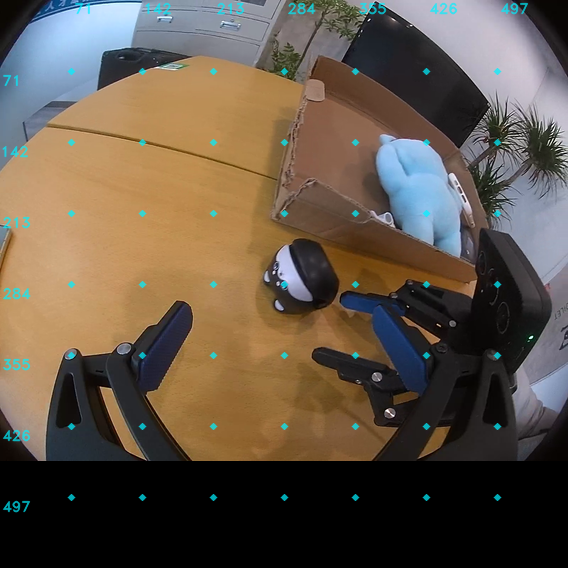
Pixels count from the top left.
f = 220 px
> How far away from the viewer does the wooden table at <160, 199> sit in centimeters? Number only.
18.2
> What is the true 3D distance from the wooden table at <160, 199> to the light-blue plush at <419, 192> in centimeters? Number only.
29.2
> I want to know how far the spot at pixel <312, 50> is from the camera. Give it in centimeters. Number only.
101.9
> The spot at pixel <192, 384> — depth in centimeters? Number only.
10.8
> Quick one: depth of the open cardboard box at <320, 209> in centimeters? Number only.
16.7
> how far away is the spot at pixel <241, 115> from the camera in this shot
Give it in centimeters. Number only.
34.1
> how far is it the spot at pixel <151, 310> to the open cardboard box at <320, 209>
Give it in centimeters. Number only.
14.7
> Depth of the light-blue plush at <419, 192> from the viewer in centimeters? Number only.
22.9
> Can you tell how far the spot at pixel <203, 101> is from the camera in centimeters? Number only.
33.3
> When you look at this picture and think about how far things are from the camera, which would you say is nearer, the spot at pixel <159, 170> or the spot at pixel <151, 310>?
spot at pixel <151, 310>
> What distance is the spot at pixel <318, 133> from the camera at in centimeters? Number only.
29.3
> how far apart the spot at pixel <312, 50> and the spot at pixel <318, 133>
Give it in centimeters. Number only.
127.8
